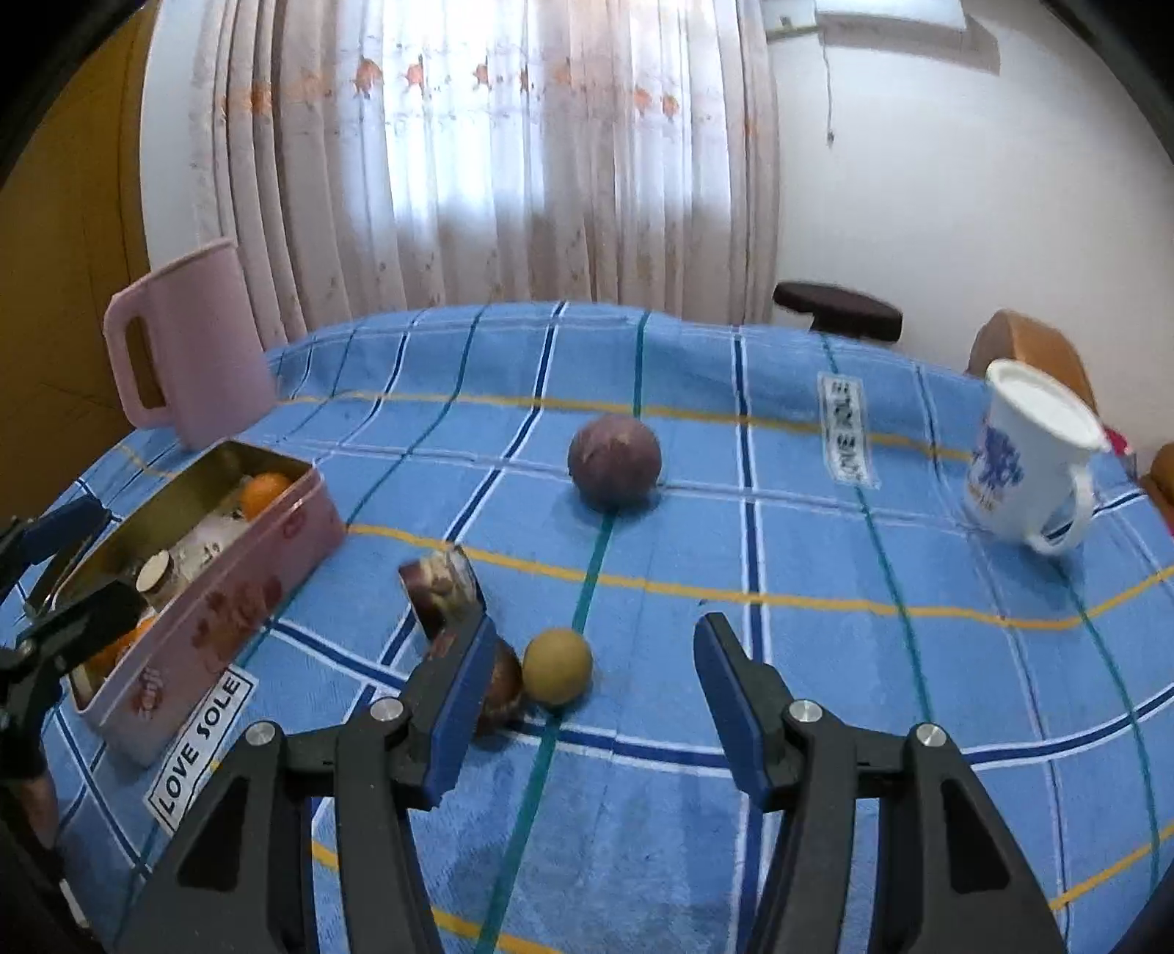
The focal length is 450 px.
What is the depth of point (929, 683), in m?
0.141
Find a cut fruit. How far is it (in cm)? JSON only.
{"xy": [442, 587], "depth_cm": 17.1}
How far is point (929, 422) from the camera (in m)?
0.268
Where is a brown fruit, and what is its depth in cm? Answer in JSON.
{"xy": [507, 687], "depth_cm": 14.5}
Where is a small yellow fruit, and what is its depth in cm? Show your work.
Location: (557, 665)
Edges: (522, 670), (593, 670)
Apparent size = 593 - 522 = 71 px
True size ~ 2.6 cm
Depth = focal length * true size / apparent size = 450 * 2.6 / 71 = 16.5 cm
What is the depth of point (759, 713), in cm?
7.3
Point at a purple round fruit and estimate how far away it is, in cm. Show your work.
Location: (616, 461)
Edges: (567, 464), (661, 464)
Apparent size = 661 - 567 = 94 px
True size ~ 4.9 cm
Depth = focal length * true size / apparent size = 450 * 4.9 / 94 = 23.5 cm
